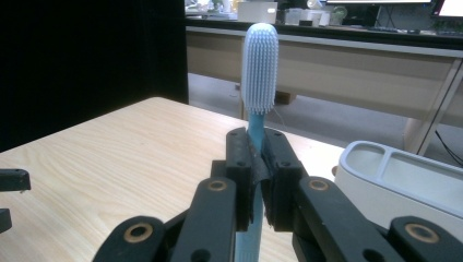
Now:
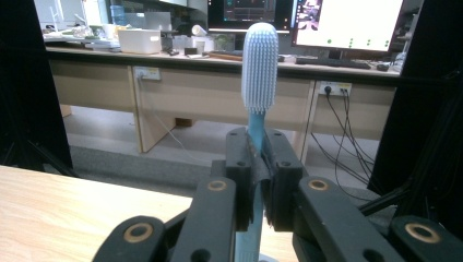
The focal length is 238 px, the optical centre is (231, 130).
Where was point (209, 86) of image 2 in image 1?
[320, 61]
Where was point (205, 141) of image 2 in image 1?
[302, 120]
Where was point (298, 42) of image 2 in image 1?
[442, 12]
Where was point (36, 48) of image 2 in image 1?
[178, 16]
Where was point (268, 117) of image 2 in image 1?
[384, 100]
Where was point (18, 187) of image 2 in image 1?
[188, 116]
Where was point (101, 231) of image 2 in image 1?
hidden
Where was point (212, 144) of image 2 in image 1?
[309, 124]
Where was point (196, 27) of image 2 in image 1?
[311, 0]
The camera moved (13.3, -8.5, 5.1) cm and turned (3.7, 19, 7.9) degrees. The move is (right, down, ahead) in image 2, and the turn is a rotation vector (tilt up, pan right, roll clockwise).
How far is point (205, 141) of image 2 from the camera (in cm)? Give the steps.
In image 1: (302, 120)
Lens distortion: small
Corrected for the turn = (302, 120) rotated by (-3.7, -19, -7.9) degrees = (220, 132)
Shift in x = 220 − 205 = 15 px
Pixels from centre = 220 − 231 = -11 px
Depth = (focal length × move right − pixels from centre × move ahead) / shift = (238 × 13.3 − (-11) × 5.1) / 15 = (3165.4 − (-56.1)) / 15 = 3221.5 / 15 = 214.8 cm
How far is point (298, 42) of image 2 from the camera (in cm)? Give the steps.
In image 1: (442, 12)
Lens distortion: small
Corrected for the turn = (442, 12) rotated by (-3.7, -19, -7.9) degrees = (314, 32)
Shift in x = 314 − 298 = 16 px
Pixels from centre = 314 − 231 = 83 px
Depth = (focal length × move right − pixels from centre × move ahead) / shift = (238 × 13.3 − 83 × 5.1) / 16 = (3165.4 − 423.3) / 16 = 2742.1 / 16 = 171.4 cm
